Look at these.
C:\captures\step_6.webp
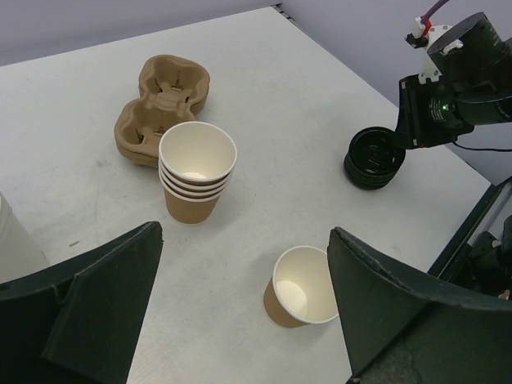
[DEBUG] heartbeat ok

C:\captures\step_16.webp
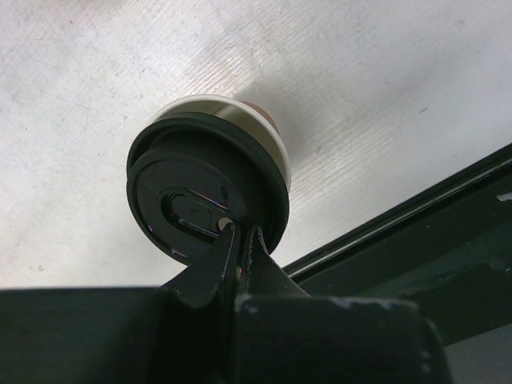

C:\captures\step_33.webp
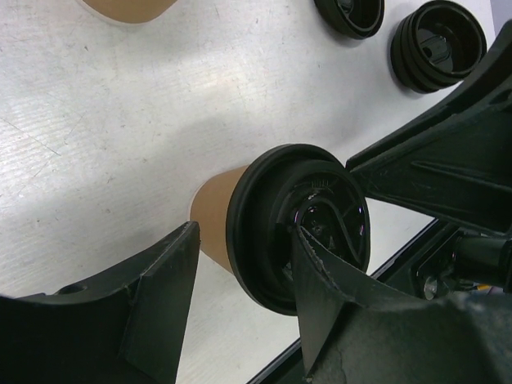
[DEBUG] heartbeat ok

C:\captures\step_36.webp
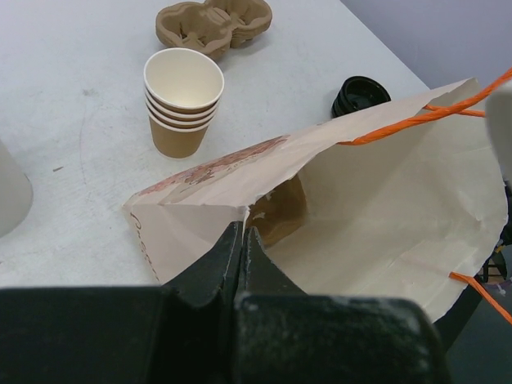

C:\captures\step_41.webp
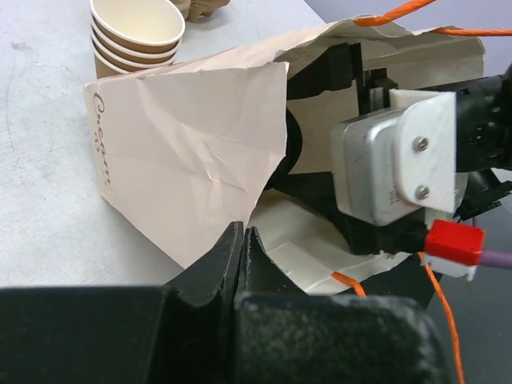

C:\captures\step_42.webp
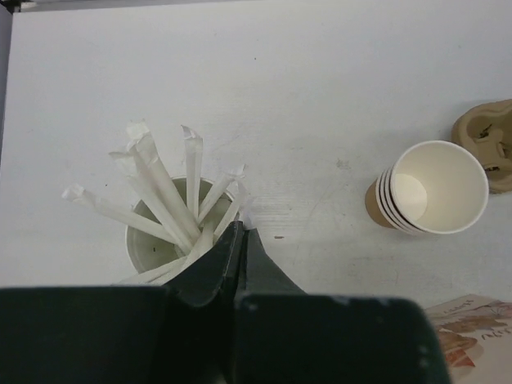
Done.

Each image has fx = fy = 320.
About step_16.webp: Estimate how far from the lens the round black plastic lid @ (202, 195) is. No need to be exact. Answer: 6 inches
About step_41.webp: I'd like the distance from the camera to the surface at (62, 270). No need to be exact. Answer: 12 inches
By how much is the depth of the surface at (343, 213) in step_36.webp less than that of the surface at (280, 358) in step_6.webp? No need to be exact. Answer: 2 inches
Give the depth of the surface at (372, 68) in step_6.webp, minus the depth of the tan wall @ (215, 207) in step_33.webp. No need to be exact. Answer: 24 inches
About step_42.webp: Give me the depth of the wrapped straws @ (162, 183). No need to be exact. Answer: 11 inches
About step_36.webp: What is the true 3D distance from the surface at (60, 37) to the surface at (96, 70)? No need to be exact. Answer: 3 inches
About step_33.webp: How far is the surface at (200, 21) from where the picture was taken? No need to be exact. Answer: 9 inches
